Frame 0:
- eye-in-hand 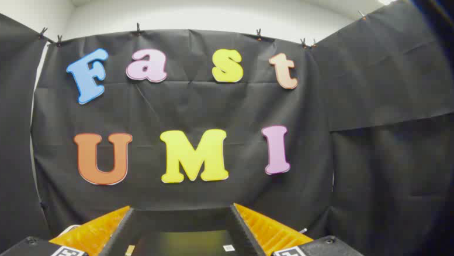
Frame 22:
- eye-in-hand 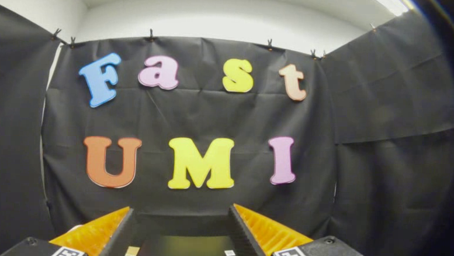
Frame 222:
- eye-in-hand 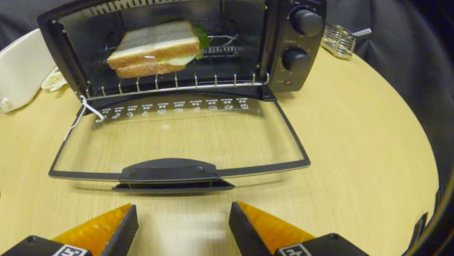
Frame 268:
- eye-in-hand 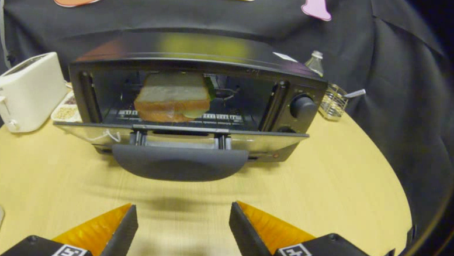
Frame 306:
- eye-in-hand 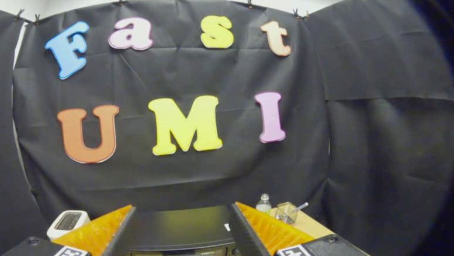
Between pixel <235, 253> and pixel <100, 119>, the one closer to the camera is pixel <235, 253>.
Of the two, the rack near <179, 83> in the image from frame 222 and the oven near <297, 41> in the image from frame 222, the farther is the rack.
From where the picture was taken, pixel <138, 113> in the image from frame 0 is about 85.6 cm away.
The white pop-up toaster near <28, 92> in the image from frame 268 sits 22.8 cm from the camera.
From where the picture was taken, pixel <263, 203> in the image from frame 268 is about 26.6 cm away.
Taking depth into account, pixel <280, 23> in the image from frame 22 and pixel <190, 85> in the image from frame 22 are 118.2 cm apart.
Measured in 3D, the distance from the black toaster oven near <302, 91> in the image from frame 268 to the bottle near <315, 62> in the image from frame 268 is 34.1 cm.
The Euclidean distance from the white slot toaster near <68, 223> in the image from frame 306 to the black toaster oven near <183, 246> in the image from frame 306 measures 43.0 cm.
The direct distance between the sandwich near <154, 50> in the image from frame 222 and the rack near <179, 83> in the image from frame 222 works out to 6.4 cm.
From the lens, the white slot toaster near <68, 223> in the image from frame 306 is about 38.4 cm away.
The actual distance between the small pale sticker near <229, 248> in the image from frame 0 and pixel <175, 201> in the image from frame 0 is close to 43.9 cm.
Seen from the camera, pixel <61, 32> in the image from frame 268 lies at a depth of 41.0 cm.
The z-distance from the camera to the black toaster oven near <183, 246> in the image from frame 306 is 38.2 cm.
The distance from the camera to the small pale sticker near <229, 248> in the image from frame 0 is 49.8 cm.
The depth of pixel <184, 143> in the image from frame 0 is 91.4 cm.
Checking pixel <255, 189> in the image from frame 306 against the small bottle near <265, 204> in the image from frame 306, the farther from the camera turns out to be pixel <255, 189> in the image from frame 306.
